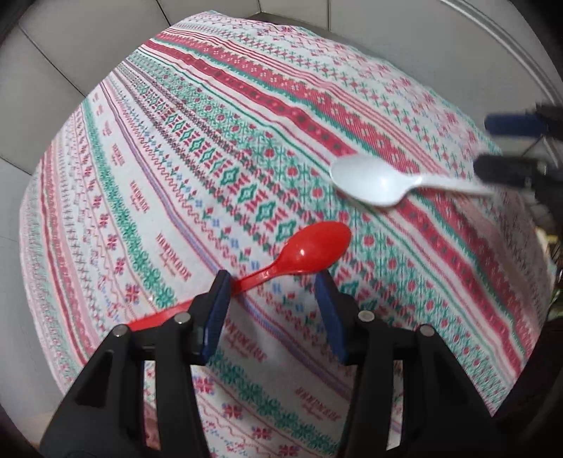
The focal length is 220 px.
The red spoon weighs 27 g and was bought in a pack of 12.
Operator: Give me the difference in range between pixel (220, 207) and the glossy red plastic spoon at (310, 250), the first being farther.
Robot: by 2.1 cm
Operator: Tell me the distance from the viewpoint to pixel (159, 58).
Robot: 21.4 cm from the camera.
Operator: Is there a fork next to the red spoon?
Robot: No, there is no fork.
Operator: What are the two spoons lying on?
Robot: A patterned, striped cloth
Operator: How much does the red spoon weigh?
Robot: 27 g
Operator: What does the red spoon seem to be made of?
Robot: Plastic
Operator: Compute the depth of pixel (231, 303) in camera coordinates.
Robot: It's roughly 12.3 cm from the lens.
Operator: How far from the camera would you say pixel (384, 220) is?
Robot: 12.3 cm, roughly.
